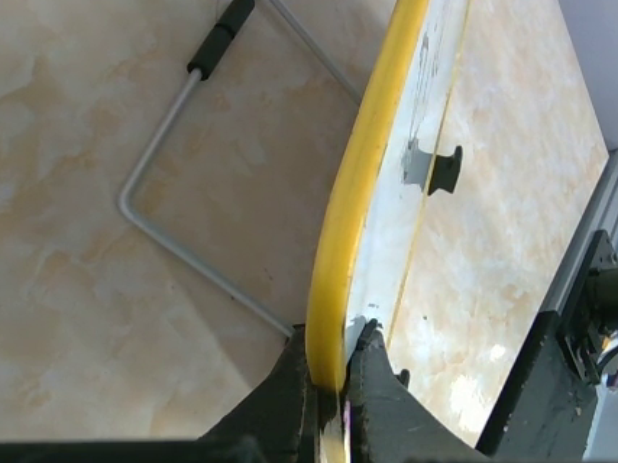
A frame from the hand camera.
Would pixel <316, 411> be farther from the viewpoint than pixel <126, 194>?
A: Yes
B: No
B
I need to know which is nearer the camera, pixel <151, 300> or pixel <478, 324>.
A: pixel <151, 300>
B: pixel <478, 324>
A
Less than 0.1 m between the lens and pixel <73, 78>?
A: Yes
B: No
B
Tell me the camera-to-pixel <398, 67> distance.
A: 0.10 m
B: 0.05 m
A
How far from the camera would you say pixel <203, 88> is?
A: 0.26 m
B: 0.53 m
A
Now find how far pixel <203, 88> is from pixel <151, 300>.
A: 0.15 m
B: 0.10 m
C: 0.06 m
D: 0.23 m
B
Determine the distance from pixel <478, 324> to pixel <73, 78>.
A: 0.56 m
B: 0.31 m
B
